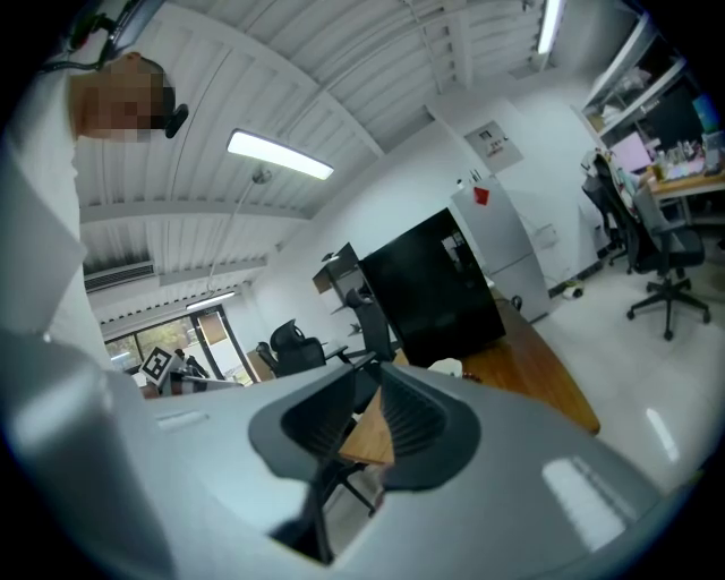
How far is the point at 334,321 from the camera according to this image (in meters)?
3.056

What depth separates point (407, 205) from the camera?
2.078 meters

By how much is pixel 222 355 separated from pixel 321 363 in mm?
4970

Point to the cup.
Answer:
[448,369]

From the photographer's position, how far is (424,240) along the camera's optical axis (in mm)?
514

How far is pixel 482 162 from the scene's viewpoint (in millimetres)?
1437

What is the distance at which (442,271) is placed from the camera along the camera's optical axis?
50.8cm

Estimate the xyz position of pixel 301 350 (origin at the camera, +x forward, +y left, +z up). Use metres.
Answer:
(0.931, 0.376, -0.398)

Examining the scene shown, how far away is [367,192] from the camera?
91.06 inches

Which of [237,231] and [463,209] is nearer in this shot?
[463,209]

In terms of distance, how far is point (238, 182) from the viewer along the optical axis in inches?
61.79

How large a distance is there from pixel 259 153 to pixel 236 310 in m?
4.598

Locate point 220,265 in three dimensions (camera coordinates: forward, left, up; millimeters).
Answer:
(2932, 3050, 369)

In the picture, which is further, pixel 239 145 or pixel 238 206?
pixel 238 206

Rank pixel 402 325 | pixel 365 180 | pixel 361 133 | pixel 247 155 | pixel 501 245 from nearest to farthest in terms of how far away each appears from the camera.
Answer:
pixel 402 325, pixel 247 155, pixel 501 245, pixel 361 133, pixel 365 180

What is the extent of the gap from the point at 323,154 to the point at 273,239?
2126 millimetres

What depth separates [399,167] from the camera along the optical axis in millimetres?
2019

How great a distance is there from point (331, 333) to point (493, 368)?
3.042 meters
